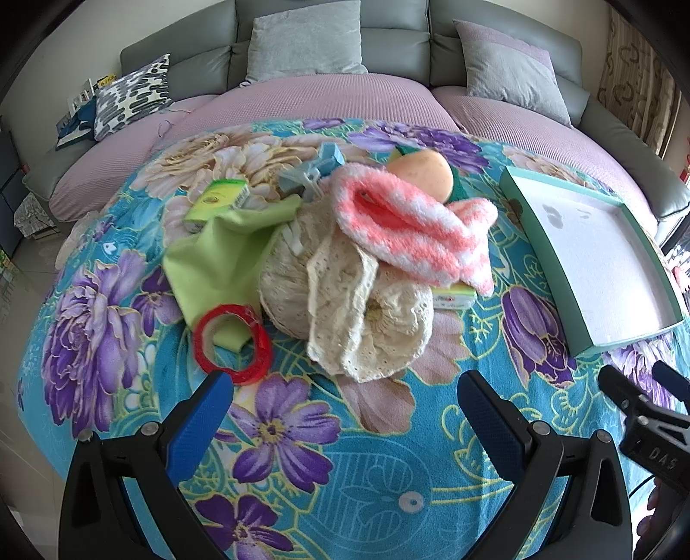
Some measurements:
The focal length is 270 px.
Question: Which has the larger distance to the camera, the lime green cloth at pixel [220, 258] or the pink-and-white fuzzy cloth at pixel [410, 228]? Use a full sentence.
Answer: Comparing the pink-and-white fuzzy cloth at pixel [410, 228] and the lime green cloth at pixel [220, 258], the more distant object is the lime green cloth.

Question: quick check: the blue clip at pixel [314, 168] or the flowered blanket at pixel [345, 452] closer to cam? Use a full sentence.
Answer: In the comparison between the blue clip at pixel [314, 168] and the flowered blanket at pixel [345, 452], the closer to the camera is the flowered blanket.

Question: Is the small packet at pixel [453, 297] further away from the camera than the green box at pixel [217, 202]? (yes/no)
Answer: No.

